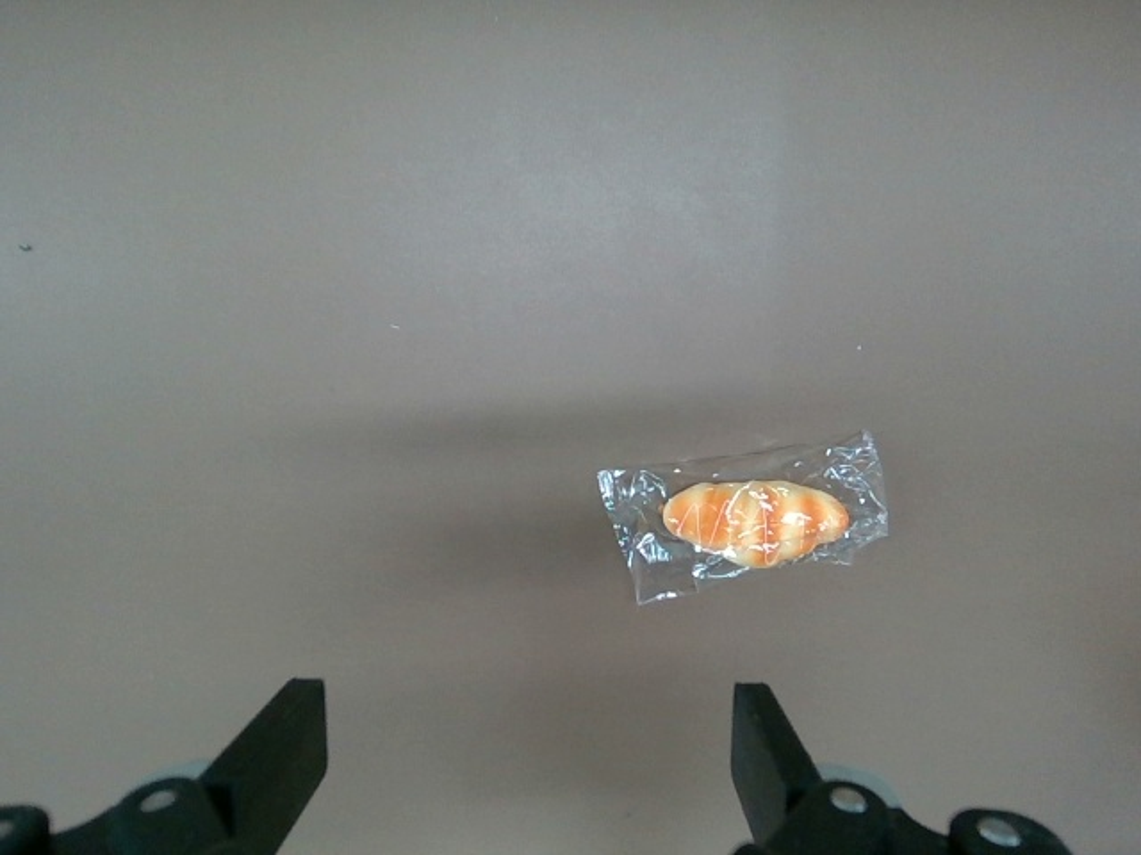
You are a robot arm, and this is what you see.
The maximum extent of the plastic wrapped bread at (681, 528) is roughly 19.6 cm.
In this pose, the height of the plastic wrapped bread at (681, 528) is 3.5 cm.
